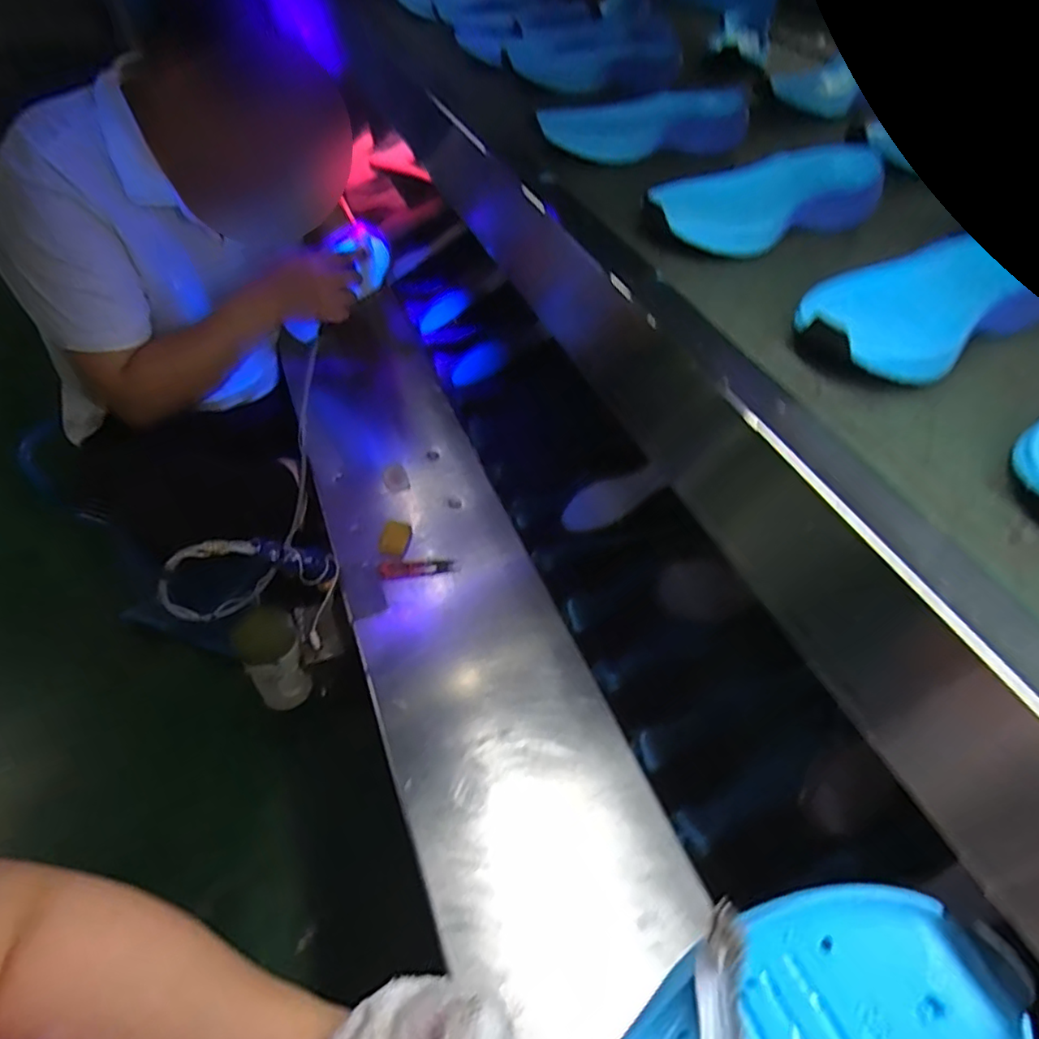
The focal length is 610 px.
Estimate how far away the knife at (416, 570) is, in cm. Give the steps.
Edge pixels: (378, 571), (455, 564)
Physical size across the view ≈ 9.8 cm
Size in pixels = √((455 - 378)² + (571 - 564)²) = 77 px
Depth = focal length × physical size / size in pixels = 610 × 9.8 / 77 = 77.6 cm
